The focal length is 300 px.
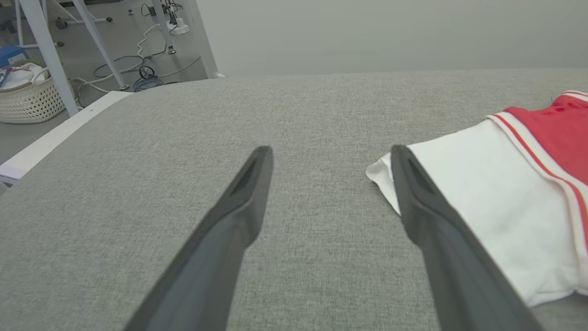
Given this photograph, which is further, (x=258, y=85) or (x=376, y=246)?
(x=258, y=85)

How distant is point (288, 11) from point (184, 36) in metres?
1.340

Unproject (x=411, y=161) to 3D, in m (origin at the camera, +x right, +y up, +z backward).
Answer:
(0.037, 0.001, -0.091)

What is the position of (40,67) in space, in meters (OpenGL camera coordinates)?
(-0.968, 0.373, -1.136)

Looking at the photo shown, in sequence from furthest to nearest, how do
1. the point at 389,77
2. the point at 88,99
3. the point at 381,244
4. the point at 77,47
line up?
the point at 77,47 → the point at 88,99 → the point at 389,77 → the point at 381,244

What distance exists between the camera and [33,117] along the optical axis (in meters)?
1.072

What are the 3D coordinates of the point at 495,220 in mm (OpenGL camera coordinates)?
(118, -33, -167)

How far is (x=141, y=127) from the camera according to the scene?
0.315m

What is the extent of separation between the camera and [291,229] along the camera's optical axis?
0.190 m

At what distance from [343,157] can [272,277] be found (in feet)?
0.335

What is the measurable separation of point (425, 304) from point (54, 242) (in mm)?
243

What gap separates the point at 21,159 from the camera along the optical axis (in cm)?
64.7

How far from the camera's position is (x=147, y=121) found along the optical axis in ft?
1.068

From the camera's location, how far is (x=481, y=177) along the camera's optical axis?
189 millimetres

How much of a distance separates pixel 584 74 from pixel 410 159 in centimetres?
36.3

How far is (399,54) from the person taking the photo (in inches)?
21.74

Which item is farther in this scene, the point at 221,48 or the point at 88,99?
the point at 88,99

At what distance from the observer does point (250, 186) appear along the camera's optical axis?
0.085m

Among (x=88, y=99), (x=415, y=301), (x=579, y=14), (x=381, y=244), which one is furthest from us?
(x=88, y=99)

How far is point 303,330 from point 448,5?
21.82 inches

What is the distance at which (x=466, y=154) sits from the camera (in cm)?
20.6

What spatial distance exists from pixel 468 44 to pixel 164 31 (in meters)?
1.415

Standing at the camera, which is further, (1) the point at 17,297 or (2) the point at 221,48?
(2) the point at 221,48
